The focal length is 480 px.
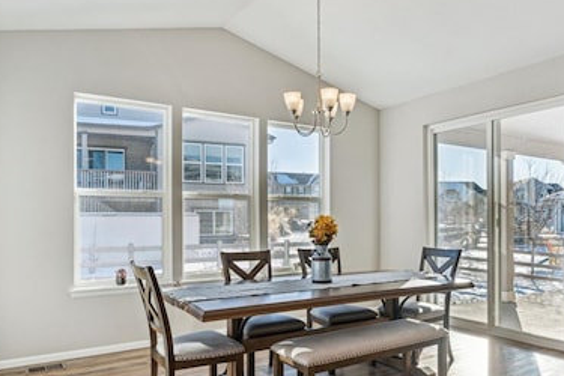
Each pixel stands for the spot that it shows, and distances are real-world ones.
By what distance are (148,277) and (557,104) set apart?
3703 millimetres

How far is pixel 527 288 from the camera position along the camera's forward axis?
430 cm

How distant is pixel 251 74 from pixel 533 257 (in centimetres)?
333

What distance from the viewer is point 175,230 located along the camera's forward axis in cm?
462

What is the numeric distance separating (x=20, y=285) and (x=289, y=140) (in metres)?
2.95

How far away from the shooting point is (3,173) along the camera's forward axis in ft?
13.0

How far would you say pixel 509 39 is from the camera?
160 inches

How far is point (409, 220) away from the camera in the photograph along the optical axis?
18.1 feet

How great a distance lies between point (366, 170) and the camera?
5.86m

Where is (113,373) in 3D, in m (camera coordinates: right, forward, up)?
(-1.29, 3.64, -1.43)

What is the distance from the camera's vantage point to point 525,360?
369 centimetres

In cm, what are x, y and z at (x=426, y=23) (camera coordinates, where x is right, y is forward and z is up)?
(124, 416, 139)

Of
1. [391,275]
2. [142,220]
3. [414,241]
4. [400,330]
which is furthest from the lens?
[414,241]

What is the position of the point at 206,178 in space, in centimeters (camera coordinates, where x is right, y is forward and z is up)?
(-74, 486, 8)

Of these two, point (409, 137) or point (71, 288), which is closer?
point (71, 288)

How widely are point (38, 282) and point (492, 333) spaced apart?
4.19m

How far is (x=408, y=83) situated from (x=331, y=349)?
3.46m

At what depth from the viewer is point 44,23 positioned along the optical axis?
4.05 meters

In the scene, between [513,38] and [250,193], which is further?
[250,193]

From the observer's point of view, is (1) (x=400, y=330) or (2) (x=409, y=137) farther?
(2) (x=409, y=137)

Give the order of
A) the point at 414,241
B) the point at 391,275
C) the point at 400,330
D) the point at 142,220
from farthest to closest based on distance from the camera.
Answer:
the point at 414,241 > the point at 142,220 > the point at 391,275 > the point at 400,330

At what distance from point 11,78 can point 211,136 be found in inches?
67.4

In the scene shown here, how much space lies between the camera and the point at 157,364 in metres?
2.85
